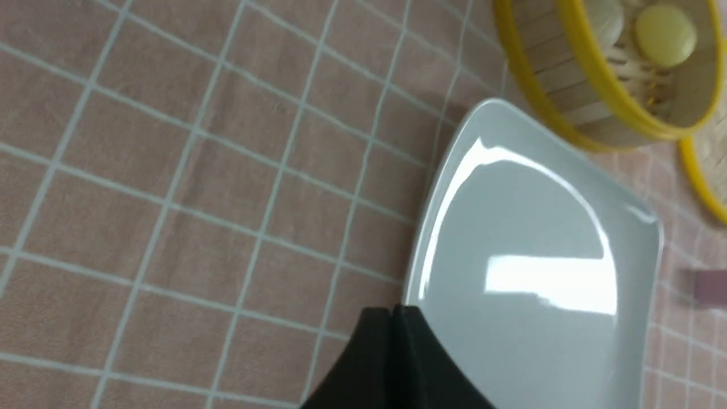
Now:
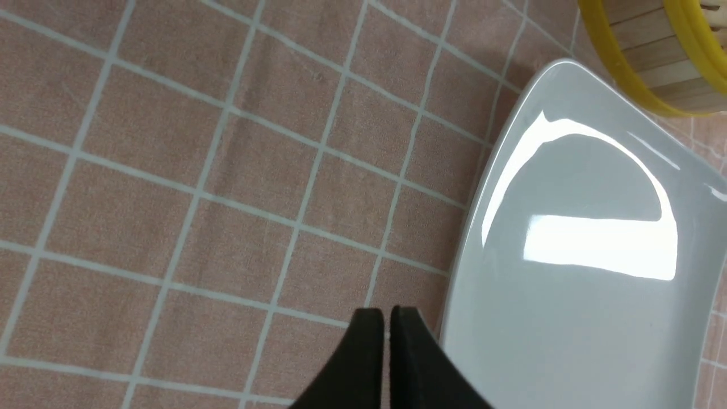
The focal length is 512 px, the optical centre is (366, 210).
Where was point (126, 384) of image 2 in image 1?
[97, 378]
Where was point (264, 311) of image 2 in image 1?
[230, 313]
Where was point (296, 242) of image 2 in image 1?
[259, 250]
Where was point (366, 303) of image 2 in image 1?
[326, 308]
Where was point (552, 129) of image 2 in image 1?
[487, 155]
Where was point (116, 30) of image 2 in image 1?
[98, 62]
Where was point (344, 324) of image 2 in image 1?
[307, 327]
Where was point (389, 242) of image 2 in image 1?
[346, 252]
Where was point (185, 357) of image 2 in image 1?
[152, 356]
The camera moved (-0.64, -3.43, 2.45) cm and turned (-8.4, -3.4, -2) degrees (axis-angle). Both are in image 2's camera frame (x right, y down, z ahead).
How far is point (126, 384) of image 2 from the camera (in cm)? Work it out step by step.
Same point in image 1: (97, 378)
Lens distortion: small
With the camera's turn undone = (97, 378) rotated by (8.4, 3.4, 2) degrees = (139, 286)
Disparity in y = 286 - 384 = -98 px
Pixels from centre = 286 - 210 = 76 px
Depth = (focal length × move down - pixels from centre × move ahead) / disparity = (512 × (-3.43) - 76 × 2.45) / (-98) = (-1756.16 - 186.2) / (-98) = -1942.36 / (-98) = 19.8 cm
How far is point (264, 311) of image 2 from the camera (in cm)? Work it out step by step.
Same point in image 1: (230, 313)
Lens distortion: small
With the camera's turn undone = (230, 313) rotated by (8.4, 3.4, 2) degrees = (262, 232)
Disparity in y = 232 - 311 = -79 px
Pixels from centre = 232 - 210 = 22 px
Depth = (focal length × move down - pixels from centre × move ahead) / disparity = (512 × (-3.43) - 22 × 2.45) / (-79) = (-1756.16 - 53.9) / (-79) = -1810.06 / (-79) = 22.9 cm
